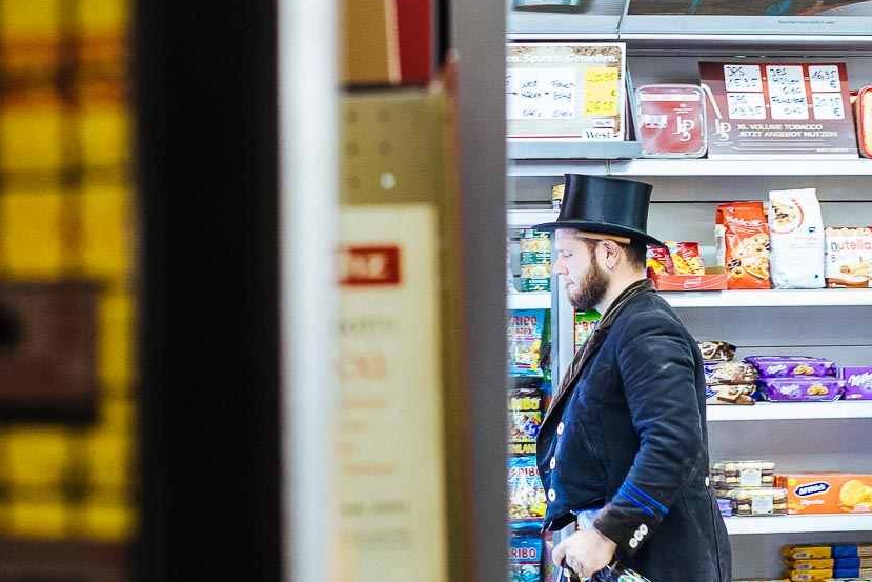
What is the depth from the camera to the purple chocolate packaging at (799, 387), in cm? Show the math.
Edge pixels: (757, 388), (842, 388)
True span across the view ~ 27.3 cm
Apparent span = 842 - 757 = 85 px
Focal length ~ 1790 px
Distance = focal length * true span / apparent span = 1790 * 27.3 / 85 = 574.9 cm
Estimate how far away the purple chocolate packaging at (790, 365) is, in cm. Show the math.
Edge pixels: (754, 367), (836, 365)
True span across the view ~ 26.6 cm
Apparent span = sqrt((836 - 754)**2 + (367 - 365)**2) = 82 px
Distance = focal length * true span / apparent span = 1790 * 26.6 / 82 = 580.7 cm
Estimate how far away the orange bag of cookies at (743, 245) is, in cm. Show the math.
Edge pixels: (741, 201), (744, 289)
True span across the view ~ 28.8 cm
Apparent span = sqrt((744 - 741)**2 + (289 - 201)**2) = 88 px
Distance = focal length * true span / apparent span = 1790 * 28.8 / 88 = 585.8 cm
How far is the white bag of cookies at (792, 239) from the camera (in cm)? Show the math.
Edge pixels: (794, 190), (799, 289)
True span across the view ~ 32.2 cm
Apparent span = sqrt((799 - 794)**2 + (289 - 190)**2) = 99 px
Distance = focal length * true span / apparent span = 1790 * 32.2 / 99 = 582.2 cm
